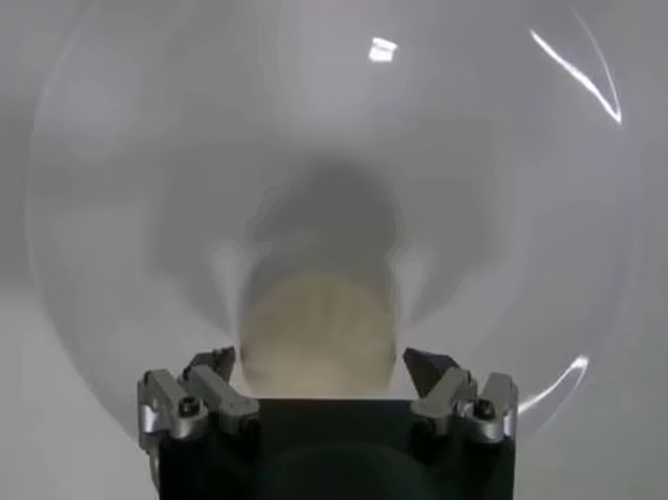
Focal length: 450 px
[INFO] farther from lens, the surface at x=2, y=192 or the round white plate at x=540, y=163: round white plate at x=540, y=163
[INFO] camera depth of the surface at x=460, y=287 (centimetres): 26.5
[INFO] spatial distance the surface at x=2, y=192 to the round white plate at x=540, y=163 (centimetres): 30.1
